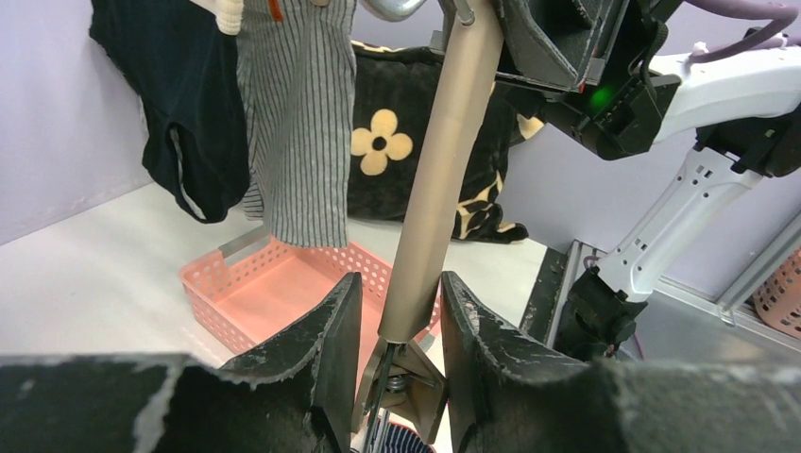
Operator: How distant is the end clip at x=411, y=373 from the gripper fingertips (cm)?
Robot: 3.5
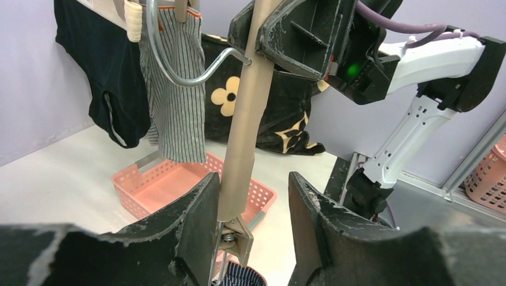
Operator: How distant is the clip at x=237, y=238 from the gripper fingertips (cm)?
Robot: 4.8
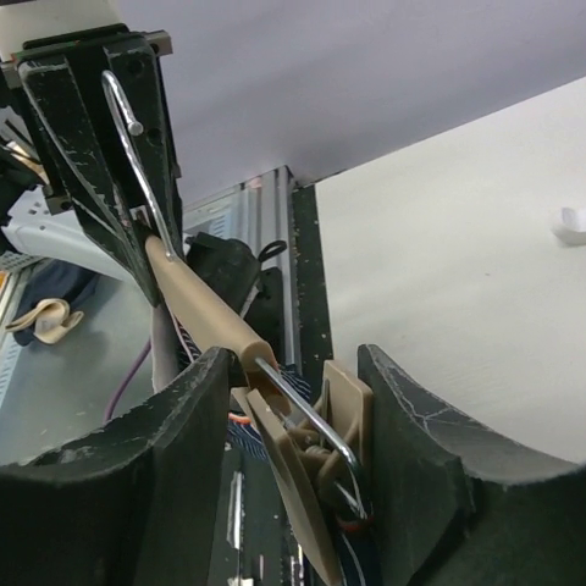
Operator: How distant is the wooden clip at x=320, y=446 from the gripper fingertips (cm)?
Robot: 2.6
